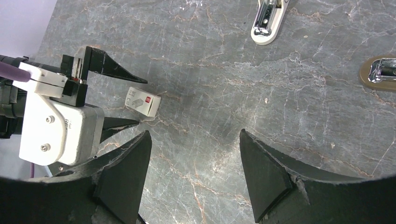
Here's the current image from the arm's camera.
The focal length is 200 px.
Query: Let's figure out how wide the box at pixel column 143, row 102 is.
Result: 32 millimeters
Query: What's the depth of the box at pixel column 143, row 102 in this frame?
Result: 288 millimeters
